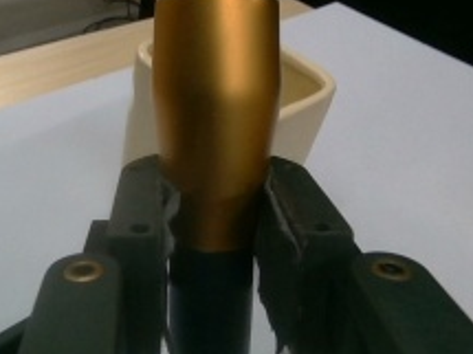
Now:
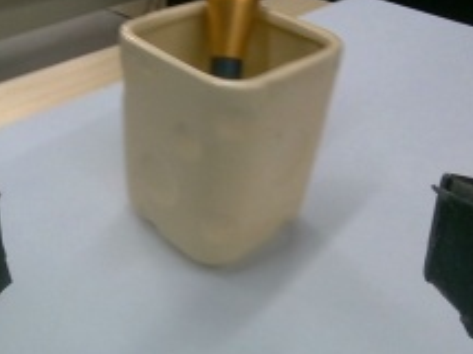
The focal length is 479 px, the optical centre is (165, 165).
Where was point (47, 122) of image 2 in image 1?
[38, 110]
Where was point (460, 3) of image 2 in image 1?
[424, 17]
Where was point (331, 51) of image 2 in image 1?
[326, 92]
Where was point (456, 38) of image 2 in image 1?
[420, 60]
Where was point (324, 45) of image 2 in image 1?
[321, 85]
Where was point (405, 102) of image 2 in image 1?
[372, 120]
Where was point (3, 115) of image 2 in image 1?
out of view
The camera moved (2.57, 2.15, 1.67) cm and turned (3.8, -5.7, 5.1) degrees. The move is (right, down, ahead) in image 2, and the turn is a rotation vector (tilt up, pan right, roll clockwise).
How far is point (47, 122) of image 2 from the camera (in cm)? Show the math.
In image 1: (38, 110)
Lens distortion: small
Without the rotation = (38, 110) rotated by (-3.8, 5.7, -5.1) degrees = (85, 152)
Disparity in x = 85 - 47 = 38 px
Pixels from centre = 85 - 165 = -80 px
Depth = (focal length * move right - pixels from centre * move ahead) / disparity = (479 * 2.57 - (-80) * 1.67) / 38 = (1231.03 - (-133.6)) / 38 = 1364.63 / 38 = 35.9 cm
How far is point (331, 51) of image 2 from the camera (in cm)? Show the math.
In image 1: (326, 92)
Lens distortion: small
Without the rotation = (326, 92) rotated by (-3.8, 5.7, -5.1) degrees = (373, 105)
Disparity in y = 105 - 51 = 54 px
Pixels from centre = 105 - 165 = -60 px
Depth = (focal length * move down - pixels from centre * move ahead) / disparity = (479 * 2.15 - (-60) * 1.67) / 54 = (1029.85 - (-100.2)) / 54 = 1130.05 / 54 = 20.9 cm
